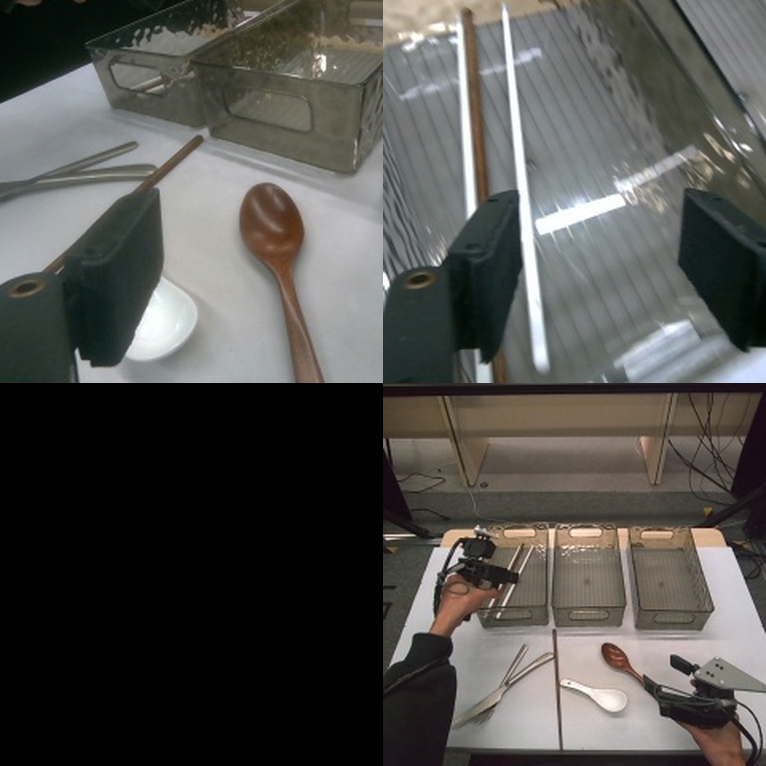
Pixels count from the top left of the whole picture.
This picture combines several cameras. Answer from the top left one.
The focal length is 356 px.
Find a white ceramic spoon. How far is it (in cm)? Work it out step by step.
Pixel: (163, 323)
Edge pixels: (148, 361), (183, 291)
Size in pixels = √((183 - 148)² + (361 - 291)²) = 78 px
Physical size ≈ 4.0 cm
Distance from the camera = focal length × physical size / size in pixels = 356 × 4.0 / 78 = 18.3 cm
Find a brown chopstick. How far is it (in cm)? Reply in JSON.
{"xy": [167, 167], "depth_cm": 31.6}
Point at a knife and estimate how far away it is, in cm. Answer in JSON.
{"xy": [20, 186], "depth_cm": 31.6}
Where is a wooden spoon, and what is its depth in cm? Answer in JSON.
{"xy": [272, 229], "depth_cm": 22.3}
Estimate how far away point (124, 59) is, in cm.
36.4
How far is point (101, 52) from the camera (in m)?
0.377
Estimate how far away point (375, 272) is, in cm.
21.0
